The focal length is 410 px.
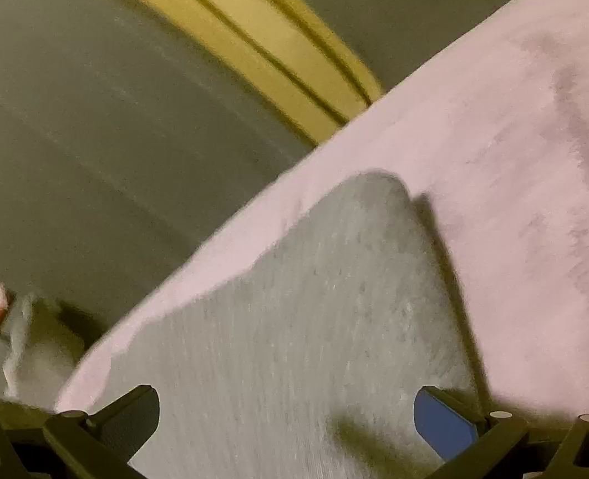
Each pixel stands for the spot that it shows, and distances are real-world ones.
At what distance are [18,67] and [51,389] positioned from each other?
1127mm

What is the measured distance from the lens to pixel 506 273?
174 mm

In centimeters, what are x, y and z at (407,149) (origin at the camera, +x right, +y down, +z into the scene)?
(8.3, -6.8, 29.3)

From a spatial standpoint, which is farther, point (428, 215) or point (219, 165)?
point (219, 165)

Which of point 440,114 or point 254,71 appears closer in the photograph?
point 440,114

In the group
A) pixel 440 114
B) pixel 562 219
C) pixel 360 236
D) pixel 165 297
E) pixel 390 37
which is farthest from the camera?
pixel 390 37

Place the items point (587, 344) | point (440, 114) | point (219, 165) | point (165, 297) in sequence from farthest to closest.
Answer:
point (219, 165) > point (165, 297) > point (440, 114) > point (587, 344)

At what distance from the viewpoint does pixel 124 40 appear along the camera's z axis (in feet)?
2.942

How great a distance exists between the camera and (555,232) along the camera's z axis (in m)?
0.160

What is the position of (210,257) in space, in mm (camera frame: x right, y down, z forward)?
(-98, 20, 473)

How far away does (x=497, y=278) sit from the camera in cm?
17.6

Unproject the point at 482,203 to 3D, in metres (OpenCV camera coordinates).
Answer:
(0.102, -0.022, 0.209)

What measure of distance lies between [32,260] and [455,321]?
1652 millimetres

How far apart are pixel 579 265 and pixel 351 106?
3.016ft

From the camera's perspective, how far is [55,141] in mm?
1070

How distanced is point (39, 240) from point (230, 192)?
79.0cm

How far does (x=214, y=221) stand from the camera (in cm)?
123.7

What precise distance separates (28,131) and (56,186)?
211 millimetres

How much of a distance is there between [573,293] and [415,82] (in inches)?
10.26

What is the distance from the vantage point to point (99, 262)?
1374 mm

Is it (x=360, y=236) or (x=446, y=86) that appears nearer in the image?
(x=360, y=236)

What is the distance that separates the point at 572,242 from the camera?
15.0 cm

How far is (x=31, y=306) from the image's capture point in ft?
4.413
